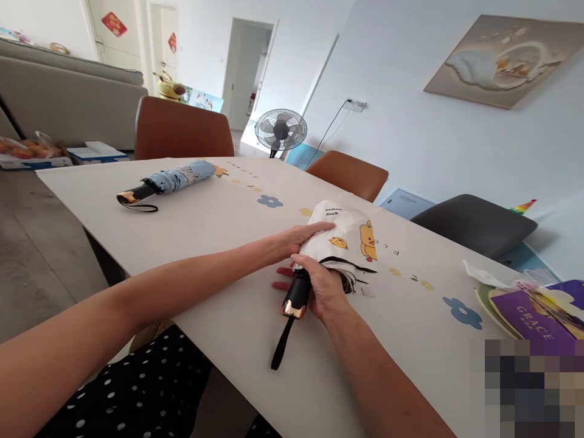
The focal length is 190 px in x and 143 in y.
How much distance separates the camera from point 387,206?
5.709 feet

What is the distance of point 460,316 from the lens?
388 mm

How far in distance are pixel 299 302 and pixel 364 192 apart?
81.7cm

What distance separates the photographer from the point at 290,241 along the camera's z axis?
314 millimetres

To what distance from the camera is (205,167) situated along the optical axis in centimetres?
52.3

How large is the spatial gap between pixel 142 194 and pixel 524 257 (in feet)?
6.305

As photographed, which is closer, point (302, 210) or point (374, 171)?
point (302, 210)

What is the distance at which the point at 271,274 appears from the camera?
31.8 cm

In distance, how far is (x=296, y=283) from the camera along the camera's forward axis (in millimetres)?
273

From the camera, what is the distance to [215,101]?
3619 millimetres

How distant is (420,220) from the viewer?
1.292 m

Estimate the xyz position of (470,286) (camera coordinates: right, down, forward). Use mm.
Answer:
(451, 227, 491)

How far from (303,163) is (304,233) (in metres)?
1.795

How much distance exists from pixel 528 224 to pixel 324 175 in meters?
1.248

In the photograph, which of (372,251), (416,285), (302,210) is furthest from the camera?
(302,210)

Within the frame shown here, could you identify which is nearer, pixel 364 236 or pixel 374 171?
pixel 364 236

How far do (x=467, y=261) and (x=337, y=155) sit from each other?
30.71 inches

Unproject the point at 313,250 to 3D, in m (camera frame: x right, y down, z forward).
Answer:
(0.034, 0.066, 0.301)

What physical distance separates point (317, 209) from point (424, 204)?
5.377 ft

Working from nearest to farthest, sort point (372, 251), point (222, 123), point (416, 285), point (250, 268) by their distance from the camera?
point (250, 268), point (372, 251), point (416, 285), point (222, 123)

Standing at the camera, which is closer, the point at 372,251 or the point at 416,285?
the point at 372,251

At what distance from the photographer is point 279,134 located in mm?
1576

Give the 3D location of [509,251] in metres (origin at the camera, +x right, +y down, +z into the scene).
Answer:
(1.301, 0.261, 1.167)
